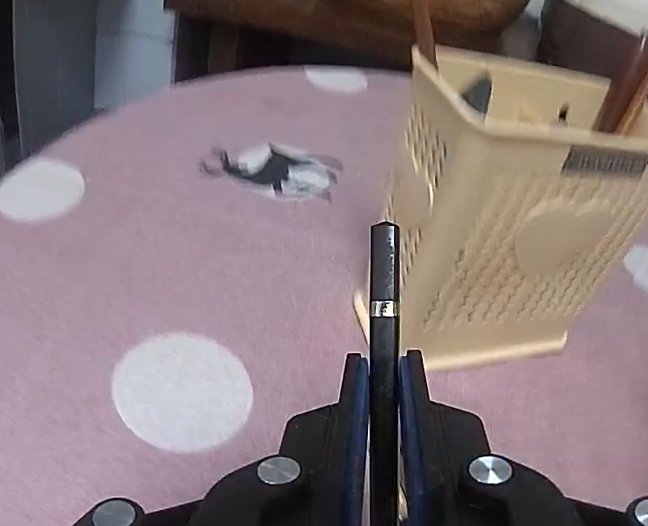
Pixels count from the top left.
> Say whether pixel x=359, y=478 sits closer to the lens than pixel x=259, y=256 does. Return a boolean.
true
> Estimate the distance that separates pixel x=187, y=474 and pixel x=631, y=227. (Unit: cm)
roughly 24.9 centimetres
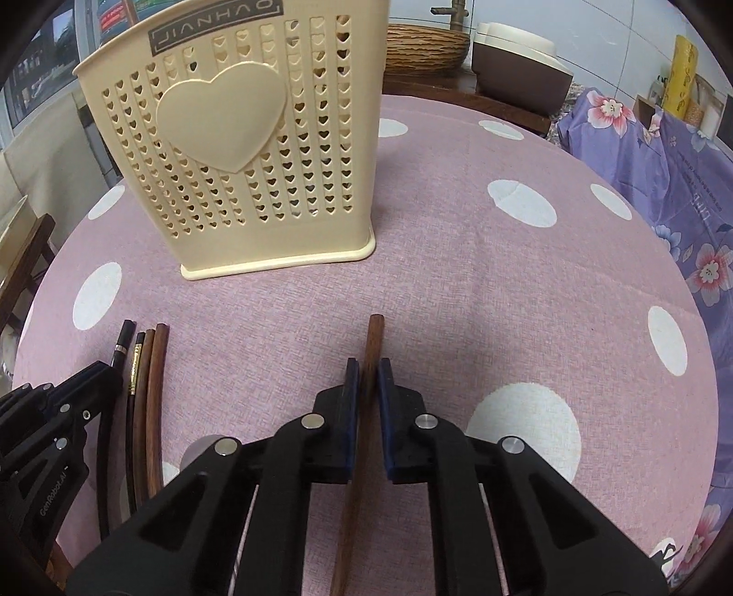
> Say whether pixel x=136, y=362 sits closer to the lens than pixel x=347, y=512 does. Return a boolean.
false
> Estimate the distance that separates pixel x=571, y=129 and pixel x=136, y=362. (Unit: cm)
roughly 75.7 centimetres
